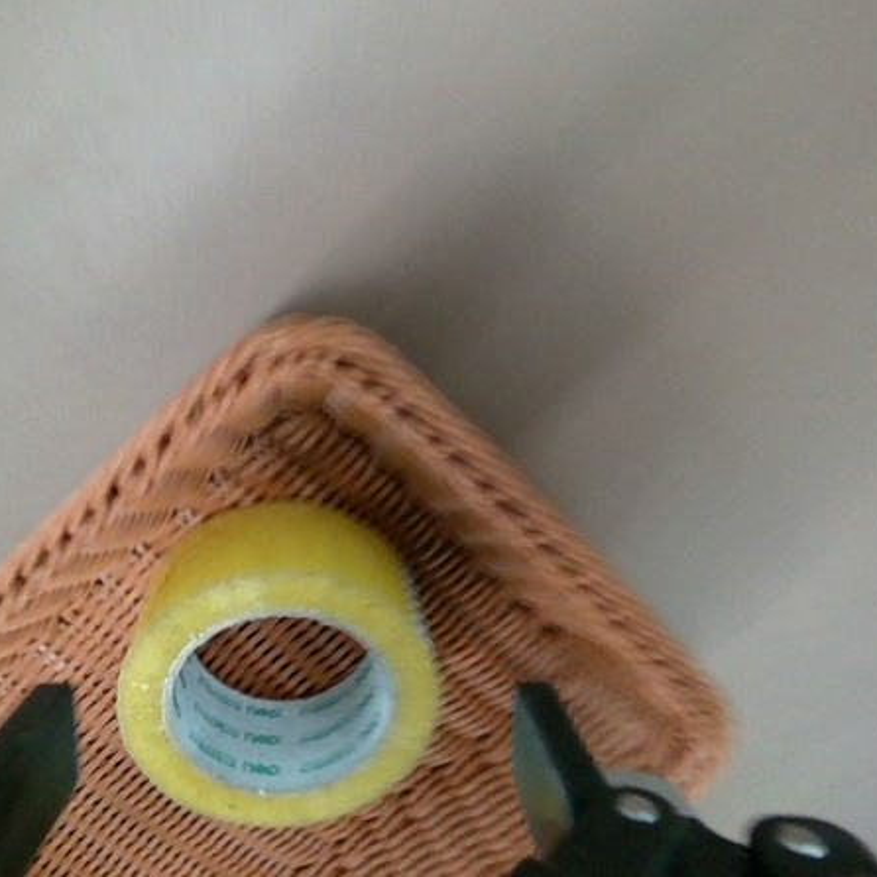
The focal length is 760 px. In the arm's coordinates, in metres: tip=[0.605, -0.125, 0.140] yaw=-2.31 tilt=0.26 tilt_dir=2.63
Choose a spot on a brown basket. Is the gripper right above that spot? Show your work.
Brown basket: at (309, 413)
Where the gripper would land: (294, 470)
Offset right in the image: about 0.006 m
Offset up in the image: about 0.023 m
Image right, in the arm's axes = (cos(yaw), sin(yaw)) = (cos(-2.31), sin(-2.31)) = (-0.674, -0.739)
Image up, in the arm's axes = (-sin(yaw), cos(yaw)) = (0.739, -0.674)
Move = offset right * image right + offset up * image up = 0.006 * (-0.674, -0.739) + 0.023 * (0.739, -0.674) = (0.013, -0.020) m
New position = tip + move = (0.605, -0.125) + (0.013, -0.020) = (0.618, -0.145) m
Length of the move = sqrt(0.013^2 + (-0.020)^2) = 0.024 m
Lined up (within 0.02 m)? 0.024 >= 0.02, so no
